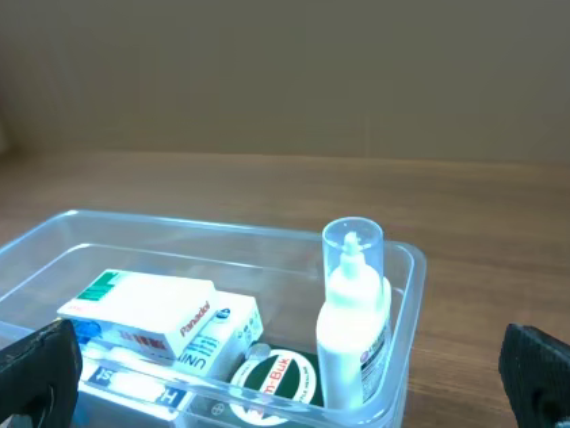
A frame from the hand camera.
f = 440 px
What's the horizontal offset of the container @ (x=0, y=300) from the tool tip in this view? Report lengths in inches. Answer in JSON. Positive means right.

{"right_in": -9.2}

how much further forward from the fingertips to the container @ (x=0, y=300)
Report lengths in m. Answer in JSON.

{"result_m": 0.193}

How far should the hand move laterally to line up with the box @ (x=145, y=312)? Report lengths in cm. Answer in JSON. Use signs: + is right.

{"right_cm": -10.9}

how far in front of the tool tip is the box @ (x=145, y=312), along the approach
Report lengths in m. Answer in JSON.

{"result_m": 0.167}

